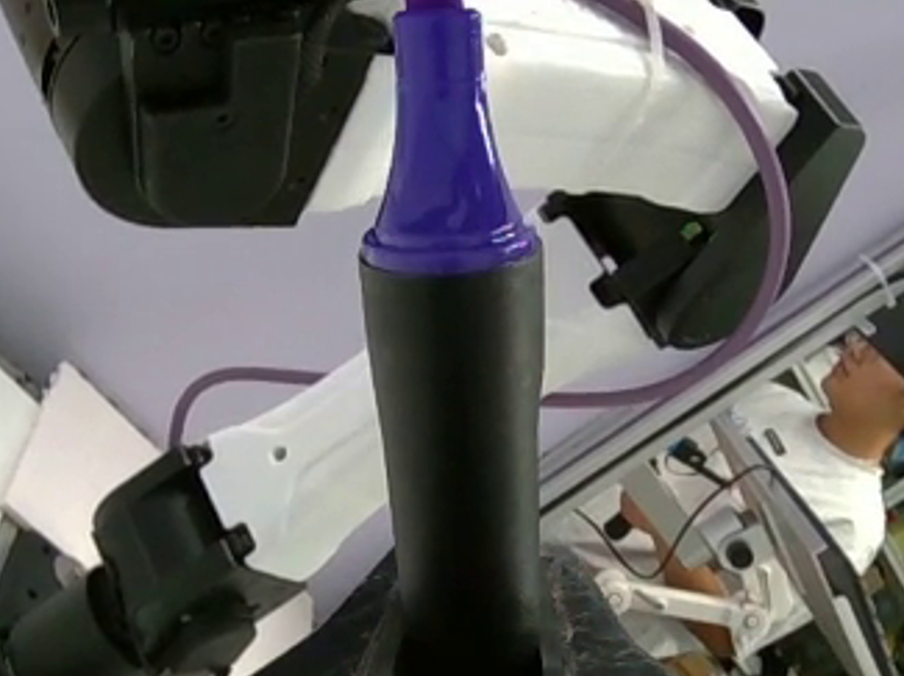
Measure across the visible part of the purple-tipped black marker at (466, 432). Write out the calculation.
Actual size ≈ 1.4 cm
Edges: (383, 432), (536, 432)
Size in the image = 536 - 383 = 153 px
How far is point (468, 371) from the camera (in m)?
0.093
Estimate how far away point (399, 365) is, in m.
0.094
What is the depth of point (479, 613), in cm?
10.5
